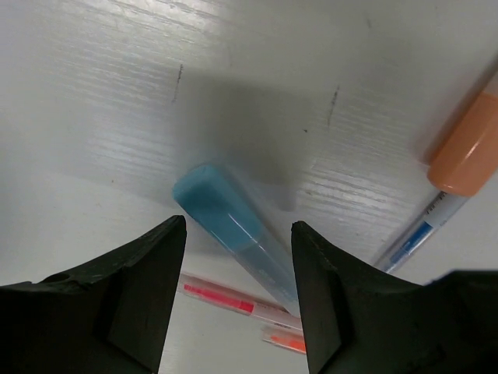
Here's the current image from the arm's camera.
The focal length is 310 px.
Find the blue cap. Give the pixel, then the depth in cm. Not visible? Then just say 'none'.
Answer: (215, 199), 13.6 cm
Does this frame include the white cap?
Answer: No.
